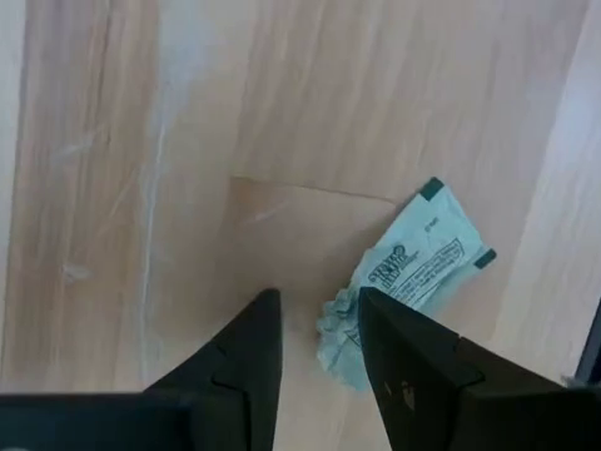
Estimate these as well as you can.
Would you say the pale green packet is left or right of the gripper? right
Find how much the pale green packet is above or below the end effector axis, per the wrist camera. Measure in cm. Number only. Count up as positive. 1.4
What is the distance between the camera and the pale green packet in cm? Number only. 10.4
